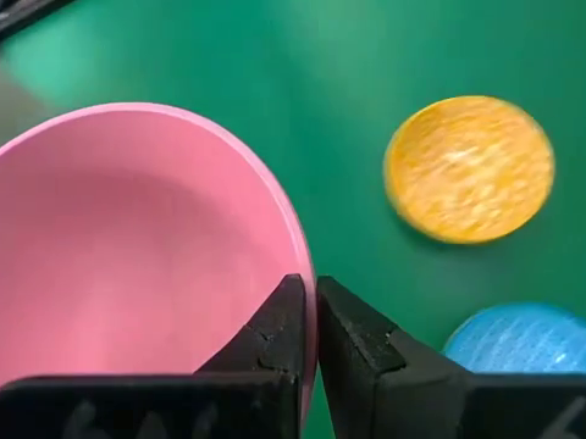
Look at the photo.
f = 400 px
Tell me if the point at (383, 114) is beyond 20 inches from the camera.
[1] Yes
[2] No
2
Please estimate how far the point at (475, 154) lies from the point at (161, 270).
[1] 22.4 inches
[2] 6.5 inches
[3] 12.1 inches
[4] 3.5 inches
3
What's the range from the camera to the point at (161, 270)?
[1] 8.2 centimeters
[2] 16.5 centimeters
2
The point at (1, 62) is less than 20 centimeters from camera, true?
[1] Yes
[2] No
2
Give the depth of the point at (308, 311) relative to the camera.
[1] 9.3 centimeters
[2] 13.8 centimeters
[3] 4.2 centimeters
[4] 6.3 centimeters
1
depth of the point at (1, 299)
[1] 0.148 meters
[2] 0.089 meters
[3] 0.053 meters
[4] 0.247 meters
1
